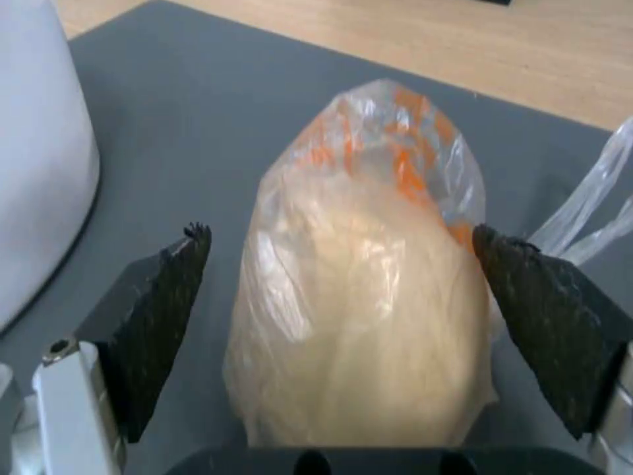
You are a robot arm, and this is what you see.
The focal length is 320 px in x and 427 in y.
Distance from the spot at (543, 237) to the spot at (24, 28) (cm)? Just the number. 25.3
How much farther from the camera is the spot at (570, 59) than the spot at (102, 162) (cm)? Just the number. 5.7
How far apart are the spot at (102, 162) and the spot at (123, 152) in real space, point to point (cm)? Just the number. 1.3
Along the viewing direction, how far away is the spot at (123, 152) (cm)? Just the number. 21.3
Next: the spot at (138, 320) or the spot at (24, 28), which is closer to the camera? spot at (138, 320)
